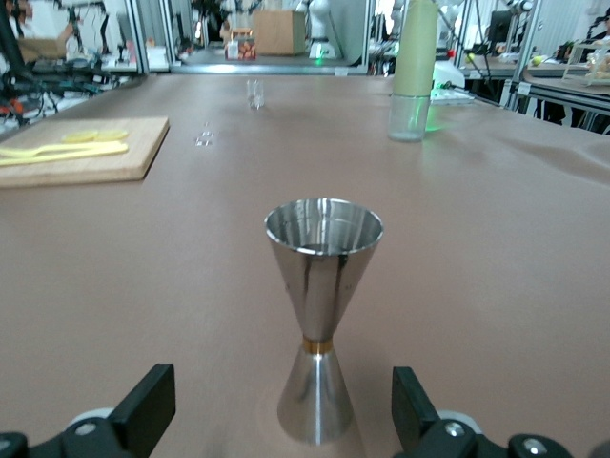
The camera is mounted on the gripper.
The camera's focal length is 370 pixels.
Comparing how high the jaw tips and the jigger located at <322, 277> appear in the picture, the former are lower.
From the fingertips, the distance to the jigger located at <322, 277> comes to 5.0 centimetres.
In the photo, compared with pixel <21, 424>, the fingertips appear higher.
